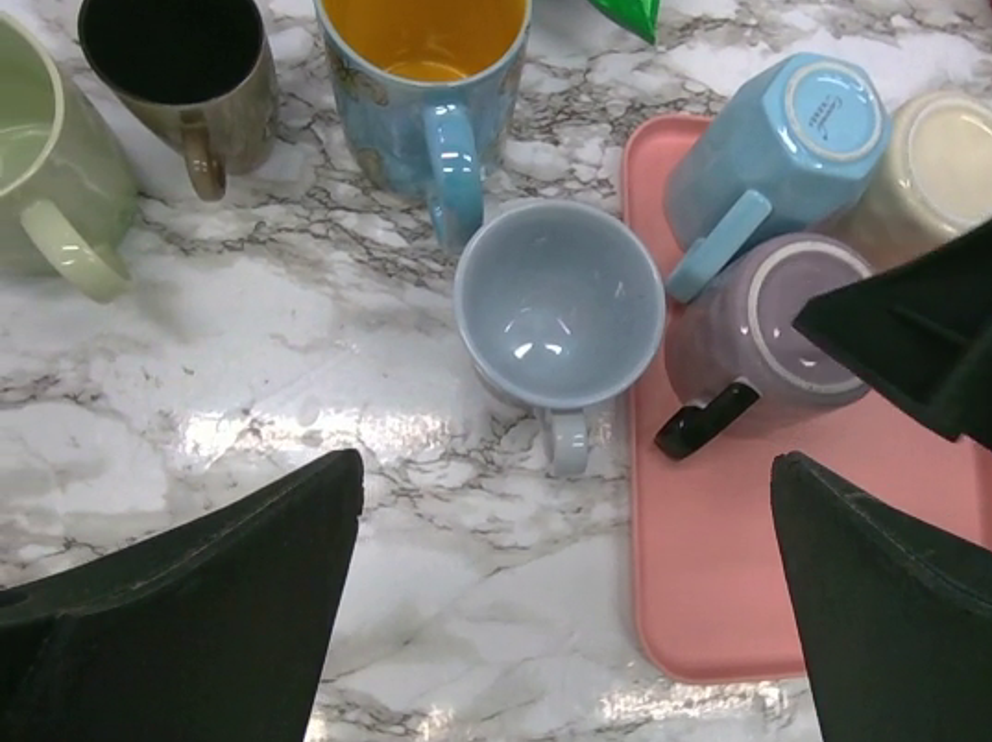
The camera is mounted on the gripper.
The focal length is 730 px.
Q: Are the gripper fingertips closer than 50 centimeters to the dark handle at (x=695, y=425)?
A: yes
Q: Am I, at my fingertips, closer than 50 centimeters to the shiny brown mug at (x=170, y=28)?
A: yes
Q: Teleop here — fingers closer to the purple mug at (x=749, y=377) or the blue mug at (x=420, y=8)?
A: the purple mug
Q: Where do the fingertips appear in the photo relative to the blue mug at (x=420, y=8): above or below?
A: below
